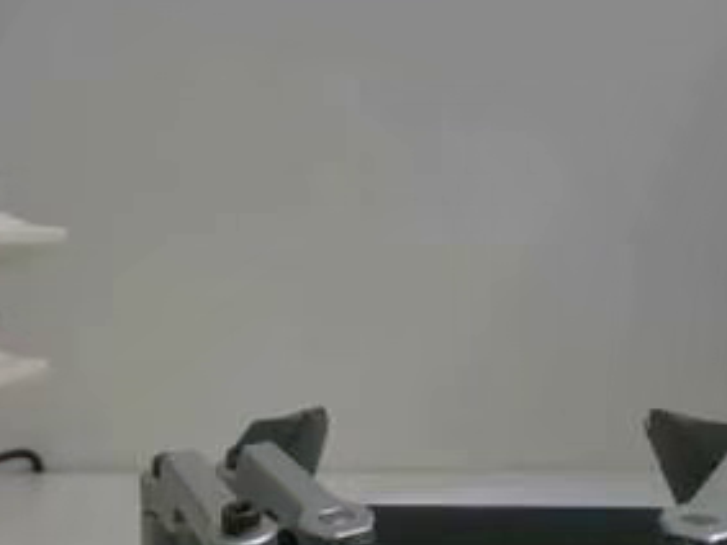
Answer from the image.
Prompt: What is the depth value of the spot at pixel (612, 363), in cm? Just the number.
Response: 67.5

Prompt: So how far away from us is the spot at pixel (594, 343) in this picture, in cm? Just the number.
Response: 67.4

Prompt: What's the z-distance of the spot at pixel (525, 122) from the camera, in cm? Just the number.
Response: 66.6

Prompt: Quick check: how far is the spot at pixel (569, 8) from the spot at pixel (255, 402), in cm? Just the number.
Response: 40.1

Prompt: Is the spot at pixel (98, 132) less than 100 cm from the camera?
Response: yes

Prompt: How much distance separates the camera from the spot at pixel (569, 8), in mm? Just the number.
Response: 655

